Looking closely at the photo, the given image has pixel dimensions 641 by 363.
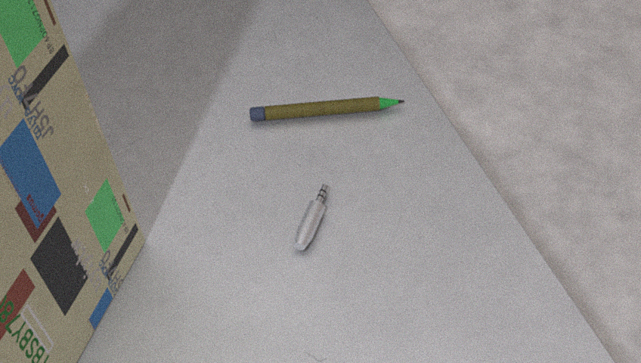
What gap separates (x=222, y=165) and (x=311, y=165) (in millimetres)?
48

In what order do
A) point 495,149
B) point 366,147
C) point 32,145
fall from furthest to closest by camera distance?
1. point 495,149
2. point 366,147
3. point 32,145

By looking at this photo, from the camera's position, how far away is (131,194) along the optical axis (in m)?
0.388

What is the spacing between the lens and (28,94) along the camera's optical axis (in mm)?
259

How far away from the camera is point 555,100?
1.307 meters

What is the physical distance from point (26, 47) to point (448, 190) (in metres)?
0.213

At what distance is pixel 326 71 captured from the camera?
444mm

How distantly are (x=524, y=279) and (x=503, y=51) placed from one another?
113.1 cm

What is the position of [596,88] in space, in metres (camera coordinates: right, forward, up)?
(0.491, 1.322, 0.166)

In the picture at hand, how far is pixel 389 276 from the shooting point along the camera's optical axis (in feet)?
1.133

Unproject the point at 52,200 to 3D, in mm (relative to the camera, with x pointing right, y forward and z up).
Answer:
(-102, 285, -7)

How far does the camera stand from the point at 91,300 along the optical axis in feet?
1.072

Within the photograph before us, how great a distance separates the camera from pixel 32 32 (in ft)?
0.835

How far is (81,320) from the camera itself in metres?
0.322

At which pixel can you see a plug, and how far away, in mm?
[310,220], 359 mm

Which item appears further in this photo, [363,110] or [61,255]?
[363,110]

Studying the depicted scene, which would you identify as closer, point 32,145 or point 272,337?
point 32,145

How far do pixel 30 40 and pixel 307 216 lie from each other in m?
0.155
